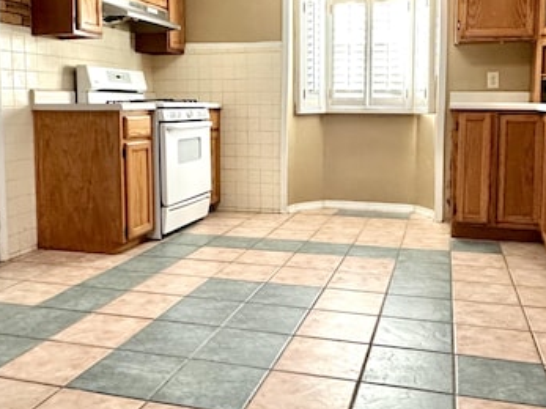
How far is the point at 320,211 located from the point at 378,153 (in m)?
0.75

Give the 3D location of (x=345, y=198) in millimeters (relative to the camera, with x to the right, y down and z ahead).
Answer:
(674, -64, 5059)

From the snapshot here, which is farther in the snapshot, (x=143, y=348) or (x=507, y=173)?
(x=507, y=173)

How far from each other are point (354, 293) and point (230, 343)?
80 centimetres

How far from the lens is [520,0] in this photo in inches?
144

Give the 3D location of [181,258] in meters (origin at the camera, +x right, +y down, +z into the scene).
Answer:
(-0.55, 0.32, 3.37)

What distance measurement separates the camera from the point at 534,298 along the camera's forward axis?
2647mm

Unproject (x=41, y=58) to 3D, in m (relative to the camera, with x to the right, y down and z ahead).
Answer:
(-1.50, -0.95, 3.47)

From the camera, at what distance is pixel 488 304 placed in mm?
2577

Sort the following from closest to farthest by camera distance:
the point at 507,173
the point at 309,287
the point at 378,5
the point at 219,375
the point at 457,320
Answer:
the point at 219,375 < the point at 457,320 < the point at 309,287 < the point at 507,173 < the point at 378,5

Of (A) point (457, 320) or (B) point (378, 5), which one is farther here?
(B) point (378, 5)

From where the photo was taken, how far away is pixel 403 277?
9.79ft

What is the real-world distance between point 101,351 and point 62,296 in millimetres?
710

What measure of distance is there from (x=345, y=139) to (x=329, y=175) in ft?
1.22

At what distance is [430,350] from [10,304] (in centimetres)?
189

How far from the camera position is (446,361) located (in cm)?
203

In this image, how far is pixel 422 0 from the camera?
172 inches

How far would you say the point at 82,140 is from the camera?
133 inches

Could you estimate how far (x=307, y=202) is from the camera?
497cm

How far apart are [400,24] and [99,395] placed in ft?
12.8

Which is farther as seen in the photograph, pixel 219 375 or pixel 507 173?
pixel 507 173

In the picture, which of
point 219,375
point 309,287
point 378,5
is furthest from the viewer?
point 378,5

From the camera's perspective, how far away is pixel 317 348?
2136 millimetres
